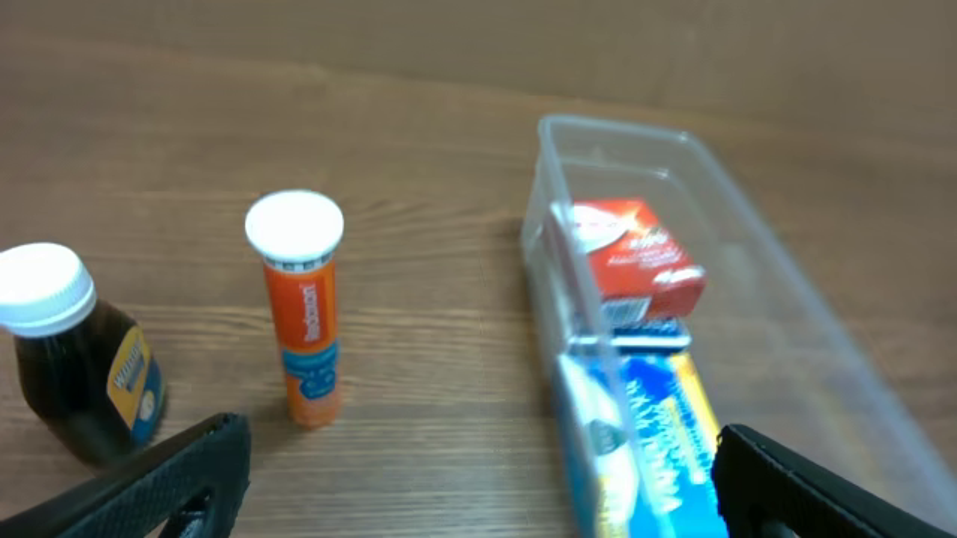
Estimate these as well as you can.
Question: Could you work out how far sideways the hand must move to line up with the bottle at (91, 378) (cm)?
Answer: left by 15.7 cm

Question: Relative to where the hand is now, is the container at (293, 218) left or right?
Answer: left

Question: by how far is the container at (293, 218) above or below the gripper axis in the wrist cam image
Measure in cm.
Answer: up by 1.0 cm

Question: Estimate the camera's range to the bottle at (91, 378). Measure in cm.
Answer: 19.4 cm

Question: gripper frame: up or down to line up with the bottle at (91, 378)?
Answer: down

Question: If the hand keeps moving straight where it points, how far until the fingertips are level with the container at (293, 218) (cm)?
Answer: 9.9 cm

